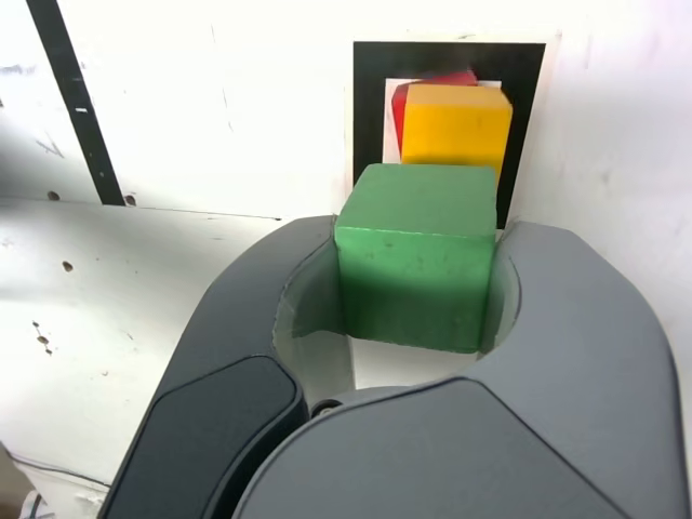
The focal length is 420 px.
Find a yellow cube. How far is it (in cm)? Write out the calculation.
Pixel: (455, 123)
Edges: (404, 117), (507, 137)
Apparent size = sqrt((507 - 404)^2 + (137 - 117)^2) = 105 px
Real size ≈ 4.0 cm
Depth = focal length * real size / apparent size = 420 * 4.0 / 105 = 16.0 cm
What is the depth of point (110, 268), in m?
0.35
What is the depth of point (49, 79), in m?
0.26
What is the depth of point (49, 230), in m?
0.34
